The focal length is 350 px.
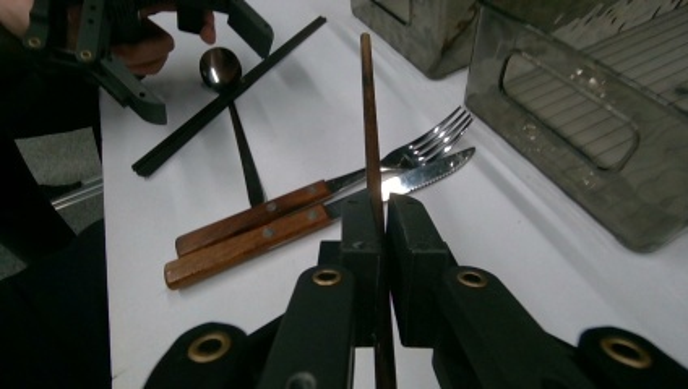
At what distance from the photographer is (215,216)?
233 millimetres

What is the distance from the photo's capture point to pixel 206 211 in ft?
0.774

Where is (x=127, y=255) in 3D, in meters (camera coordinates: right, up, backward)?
(-0.137, -0.038, -0.223)

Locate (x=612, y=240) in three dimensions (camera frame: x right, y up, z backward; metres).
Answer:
(0.144, -0.024, -0.186)

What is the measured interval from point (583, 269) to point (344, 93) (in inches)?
8.13

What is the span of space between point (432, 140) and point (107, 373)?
0.246 m

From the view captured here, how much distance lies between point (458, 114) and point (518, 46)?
56 millimetres

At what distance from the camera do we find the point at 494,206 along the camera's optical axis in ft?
0.685

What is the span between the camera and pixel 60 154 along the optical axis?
1337 millimetres

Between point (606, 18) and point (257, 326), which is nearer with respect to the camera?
point (257, 326)

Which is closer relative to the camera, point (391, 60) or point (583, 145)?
point (583, 145)

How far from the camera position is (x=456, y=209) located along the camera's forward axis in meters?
0.211

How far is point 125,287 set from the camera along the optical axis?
0.209 m

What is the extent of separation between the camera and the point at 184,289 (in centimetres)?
20.4

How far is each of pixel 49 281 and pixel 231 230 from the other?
16.5 centimetres

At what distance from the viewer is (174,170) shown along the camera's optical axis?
263mm

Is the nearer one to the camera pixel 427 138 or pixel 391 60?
pixel 427 138

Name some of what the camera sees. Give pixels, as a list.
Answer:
- thin brown wooden chopstick (367,122)
